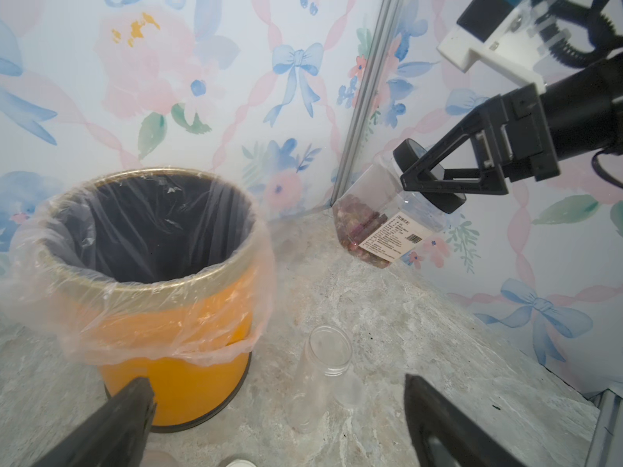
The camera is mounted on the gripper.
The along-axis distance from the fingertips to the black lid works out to 8.4 inches.
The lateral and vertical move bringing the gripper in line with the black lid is 5.2 inches right and 1.6 inches up.
